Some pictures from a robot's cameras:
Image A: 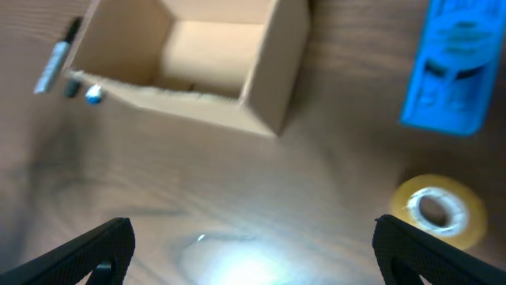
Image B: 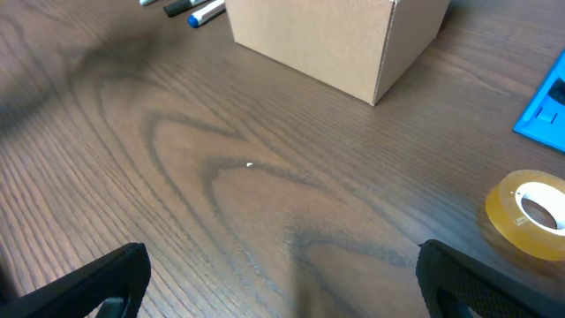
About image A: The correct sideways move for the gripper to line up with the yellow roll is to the right.
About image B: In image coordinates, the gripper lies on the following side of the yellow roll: left.
